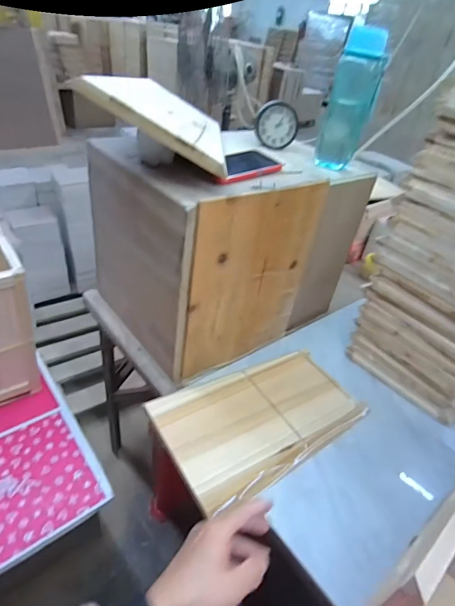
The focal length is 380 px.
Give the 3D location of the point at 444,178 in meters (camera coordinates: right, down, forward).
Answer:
(0.343, -0.197, 0.594)

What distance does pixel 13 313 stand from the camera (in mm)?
807

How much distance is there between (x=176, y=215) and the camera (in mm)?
537

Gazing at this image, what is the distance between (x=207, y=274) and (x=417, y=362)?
44.5 centimetres

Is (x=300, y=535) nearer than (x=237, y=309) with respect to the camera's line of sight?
Yes

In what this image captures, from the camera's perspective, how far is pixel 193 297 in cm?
61.3

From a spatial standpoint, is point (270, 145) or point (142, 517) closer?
point (270, 145)

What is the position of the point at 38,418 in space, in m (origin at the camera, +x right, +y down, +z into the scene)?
(-0.465, 0.285, 0.922)

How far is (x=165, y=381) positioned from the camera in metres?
0.72

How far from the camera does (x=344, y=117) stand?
71.2 centimetres

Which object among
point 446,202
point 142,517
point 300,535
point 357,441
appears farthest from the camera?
point 142,517

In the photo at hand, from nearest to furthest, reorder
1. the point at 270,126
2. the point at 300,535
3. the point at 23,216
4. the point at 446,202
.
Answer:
the point at 300,535 < the point at 446,202 < the point at 270,126 < the point at 23,216

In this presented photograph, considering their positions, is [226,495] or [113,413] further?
[113,413]

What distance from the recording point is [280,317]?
2.724 feet

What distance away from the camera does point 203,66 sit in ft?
5.00

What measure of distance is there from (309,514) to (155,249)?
0.47m

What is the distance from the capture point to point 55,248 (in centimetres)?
163.6

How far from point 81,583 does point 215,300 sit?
2.963 ft

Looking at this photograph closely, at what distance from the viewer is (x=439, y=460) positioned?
2.173ft

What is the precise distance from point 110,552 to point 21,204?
1.44 metres

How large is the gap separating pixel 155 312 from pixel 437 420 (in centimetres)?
57.8

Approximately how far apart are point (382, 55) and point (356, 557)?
804mm

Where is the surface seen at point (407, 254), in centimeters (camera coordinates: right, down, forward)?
(32.2, -8.7, 67.2)
